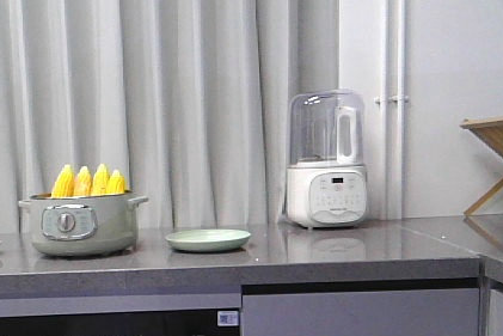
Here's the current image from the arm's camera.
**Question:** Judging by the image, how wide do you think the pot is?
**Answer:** 0.12 m

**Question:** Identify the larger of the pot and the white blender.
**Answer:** my pick is the white blender

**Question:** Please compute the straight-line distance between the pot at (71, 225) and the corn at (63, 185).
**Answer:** About 0.19 m.

